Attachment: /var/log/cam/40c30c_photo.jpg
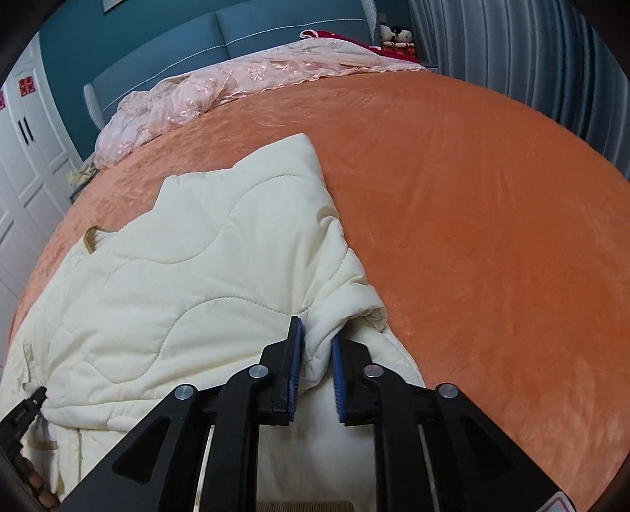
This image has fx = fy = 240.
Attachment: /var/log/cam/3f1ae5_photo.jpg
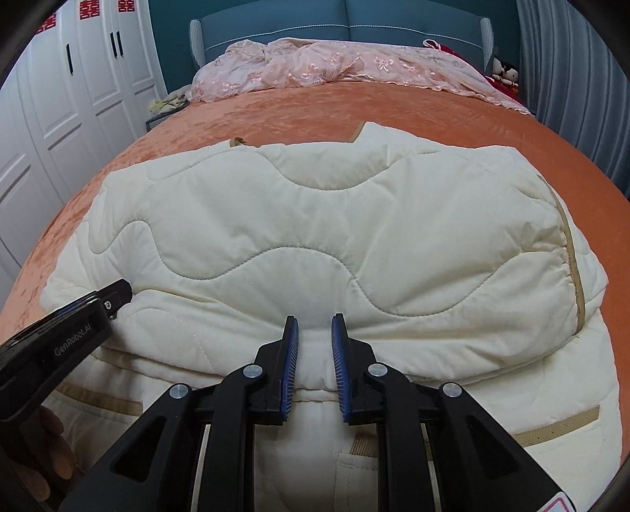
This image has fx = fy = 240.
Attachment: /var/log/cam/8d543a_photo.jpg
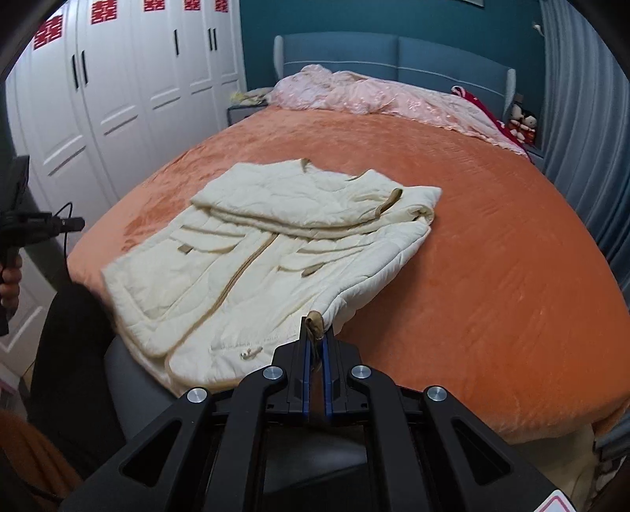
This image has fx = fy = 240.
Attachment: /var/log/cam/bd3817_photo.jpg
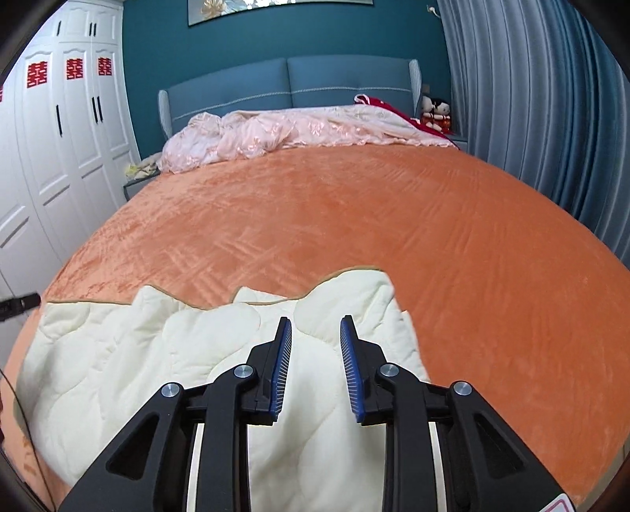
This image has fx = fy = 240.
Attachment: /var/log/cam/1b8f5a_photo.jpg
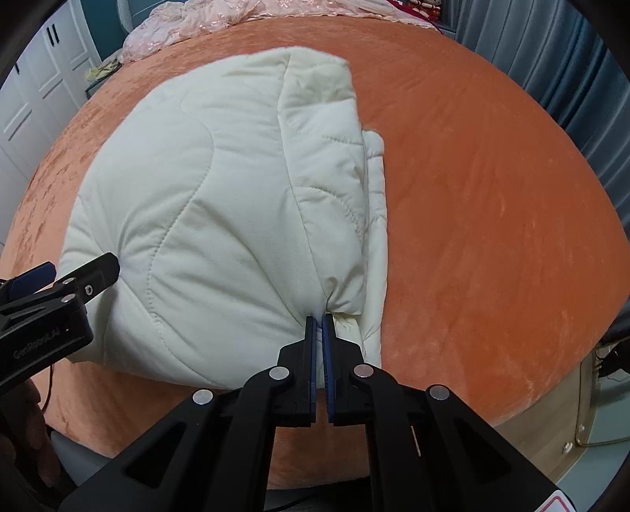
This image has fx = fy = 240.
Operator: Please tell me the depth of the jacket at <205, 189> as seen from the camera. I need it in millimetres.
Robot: around 108 mm
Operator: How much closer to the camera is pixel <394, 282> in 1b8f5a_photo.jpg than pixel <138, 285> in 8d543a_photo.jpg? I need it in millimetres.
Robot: 162 mm
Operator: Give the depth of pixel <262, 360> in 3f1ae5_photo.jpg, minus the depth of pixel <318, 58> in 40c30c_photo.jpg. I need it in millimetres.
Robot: -710 mm
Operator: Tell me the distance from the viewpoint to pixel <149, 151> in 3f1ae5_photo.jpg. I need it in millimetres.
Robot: around 459 mm
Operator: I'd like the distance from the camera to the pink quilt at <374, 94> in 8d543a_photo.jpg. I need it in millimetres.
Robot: around 1181 mm
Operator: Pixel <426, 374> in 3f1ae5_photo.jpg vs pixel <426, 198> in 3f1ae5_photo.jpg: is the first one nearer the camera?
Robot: yes
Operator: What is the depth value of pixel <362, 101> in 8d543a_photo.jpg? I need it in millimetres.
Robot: around 1188 mm
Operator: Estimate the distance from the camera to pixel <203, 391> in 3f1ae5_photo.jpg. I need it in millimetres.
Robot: around 68 mm
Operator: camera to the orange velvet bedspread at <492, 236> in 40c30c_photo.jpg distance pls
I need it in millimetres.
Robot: around 160 mm
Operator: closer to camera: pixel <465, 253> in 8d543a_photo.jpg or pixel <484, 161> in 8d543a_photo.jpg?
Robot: pixel <465, 253> in 8d543a_photo.jpg
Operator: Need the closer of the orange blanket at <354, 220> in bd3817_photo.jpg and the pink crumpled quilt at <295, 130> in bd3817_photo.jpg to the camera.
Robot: the orange blanket
